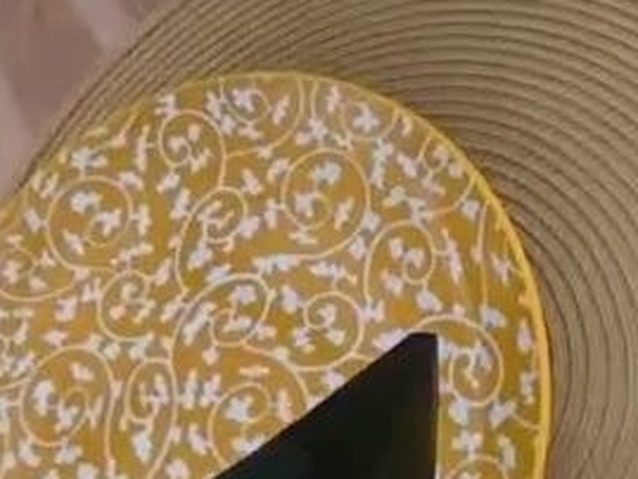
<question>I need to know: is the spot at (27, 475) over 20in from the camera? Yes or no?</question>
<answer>no</answer>
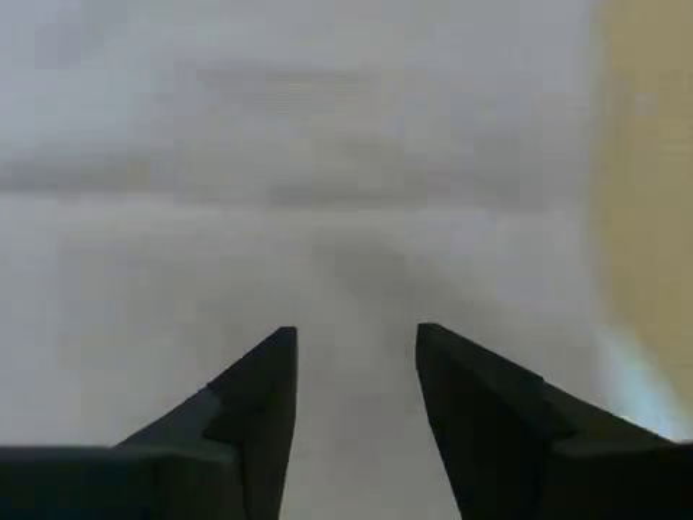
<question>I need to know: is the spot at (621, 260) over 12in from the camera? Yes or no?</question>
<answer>no</answer>
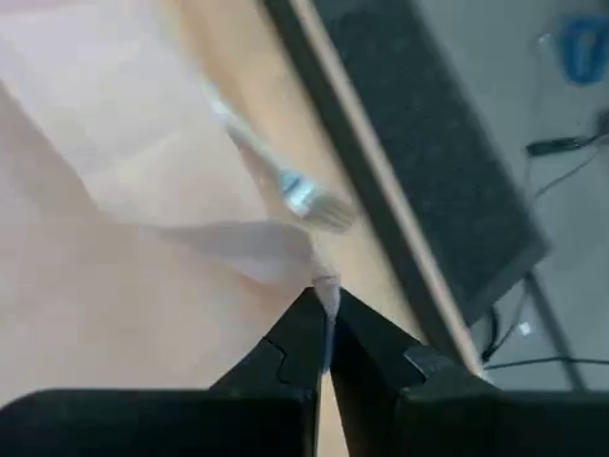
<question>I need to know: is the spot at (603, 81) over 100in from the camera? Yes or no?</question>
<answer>no</answer>
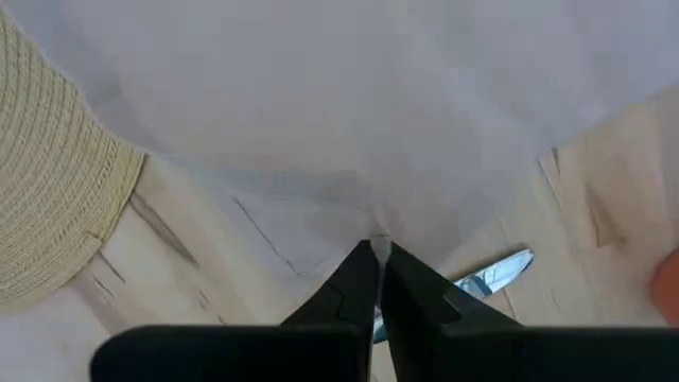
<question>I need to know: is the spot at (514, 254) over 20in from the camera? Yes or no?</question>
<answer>no</answer>
